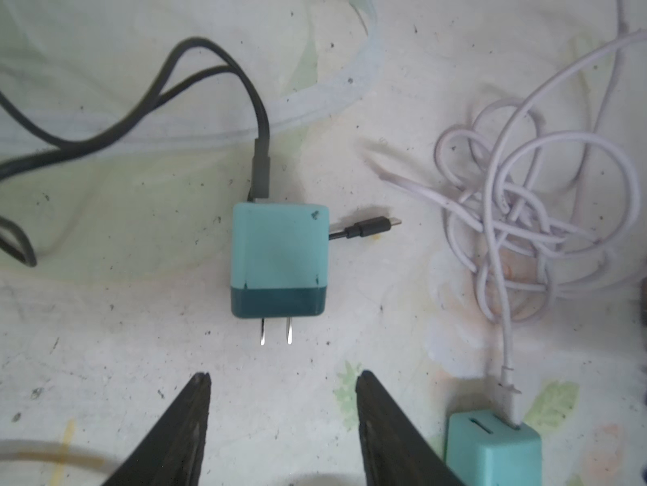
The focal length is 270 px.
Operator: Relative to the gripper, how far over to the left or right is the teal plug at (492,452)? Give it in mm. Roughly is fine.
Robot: 106 to the right
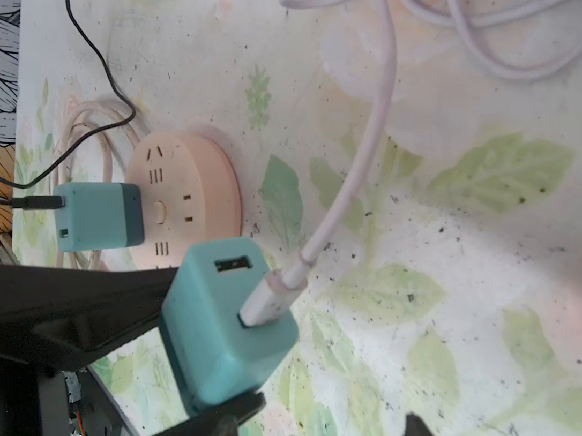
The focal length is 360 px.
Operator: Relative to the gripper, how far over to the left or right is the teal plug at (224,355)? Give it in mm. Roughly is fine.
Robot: 27 to the left
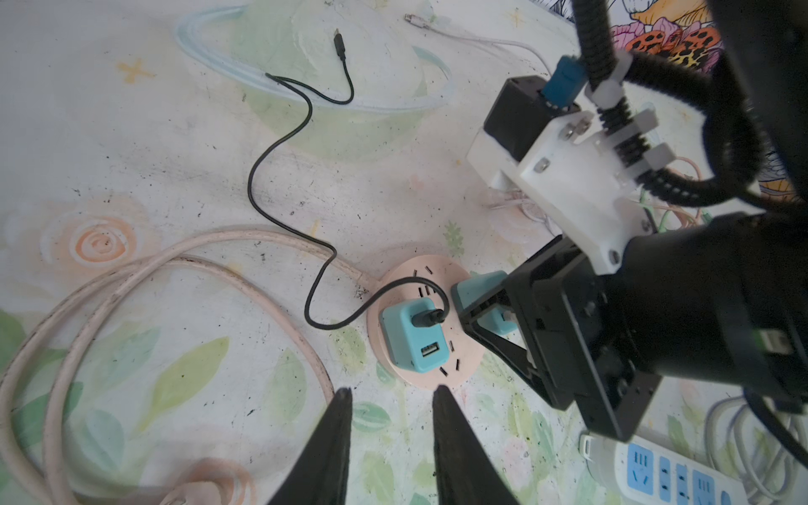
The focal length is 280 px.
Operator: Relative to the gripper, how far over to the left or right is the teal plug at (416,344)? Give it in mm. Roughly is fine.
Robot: 13 to the right
